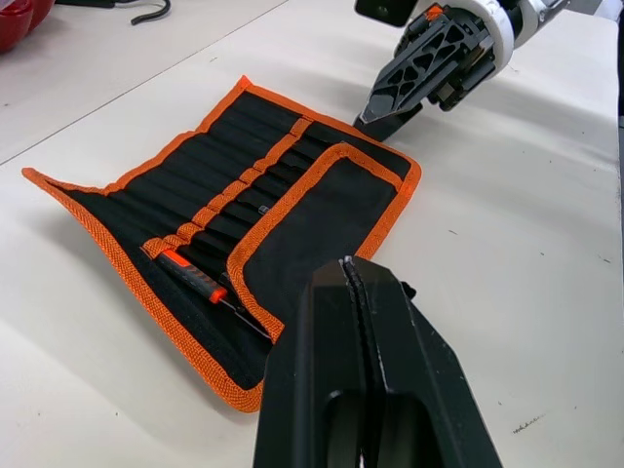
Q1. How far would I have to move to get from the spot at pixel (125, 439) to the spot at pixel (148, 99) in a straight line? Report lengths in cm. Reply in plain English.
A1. The vector from the spot at pixel (125, 439) to the spot at pixel (148, 99) has a length of 24.7 centimeters.

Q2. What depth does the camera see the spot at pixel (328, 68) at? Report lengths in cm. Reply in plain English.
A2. The spot at pixel (328, 68) is at a depth of 35.4 centimeters.

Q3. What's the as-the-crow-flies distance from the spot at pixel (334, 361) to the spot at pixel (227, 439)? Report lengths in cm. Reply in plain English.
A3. From the spot at pixel (334, 361) to the spot at pixel (227, 439) it is 11.6 centimeters.

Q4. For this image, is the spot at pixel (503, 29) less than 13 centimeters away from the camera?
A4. no

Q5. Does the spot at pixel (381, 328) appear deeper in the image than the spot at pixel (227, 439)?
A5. no

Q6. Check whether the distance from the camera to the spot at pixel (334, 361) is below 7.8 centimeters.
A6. yes

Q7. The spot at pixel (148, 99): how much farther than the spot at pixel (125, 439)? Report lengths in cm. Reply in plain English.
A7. The depth offset of the spot at pixel (148, 99) relative to the spot at pixel (125, 439) is 15.5 centimeters.

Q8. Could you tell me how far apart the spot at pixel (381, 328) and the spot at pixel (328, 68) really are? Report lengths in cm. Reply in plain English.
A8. Measured point to point, the spot at pixel (381, 328) and the spot at pixel (328, 68) are 33.3 centimeters apart.

